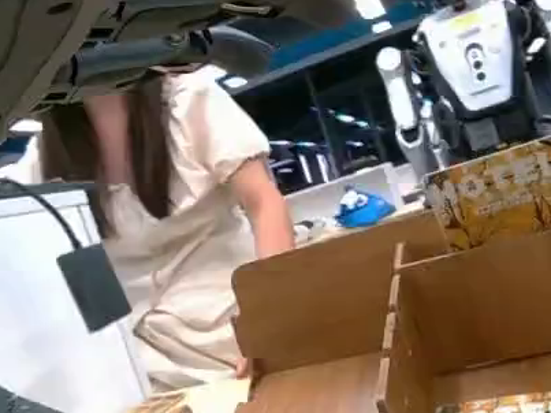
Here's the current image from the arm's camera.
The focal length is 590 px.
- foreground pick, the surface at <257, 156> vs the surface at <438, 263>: the surface at <438, 263>
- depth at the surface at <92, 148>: 0.925 m
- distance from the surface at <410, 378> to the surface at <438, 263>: 0.051 m
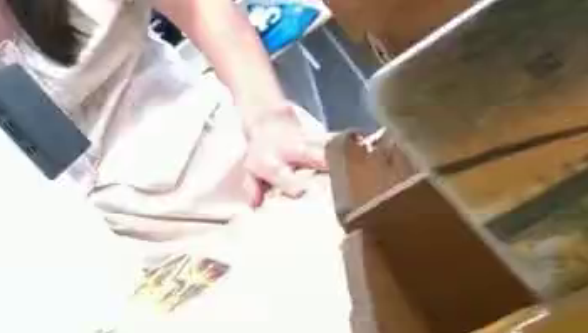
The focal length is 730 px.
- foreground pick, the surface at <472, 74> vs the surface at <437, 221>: the surface at <472, 74>
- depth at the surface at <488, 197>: 0.074 m
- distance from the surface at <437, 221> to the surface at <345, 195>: 0.016 m
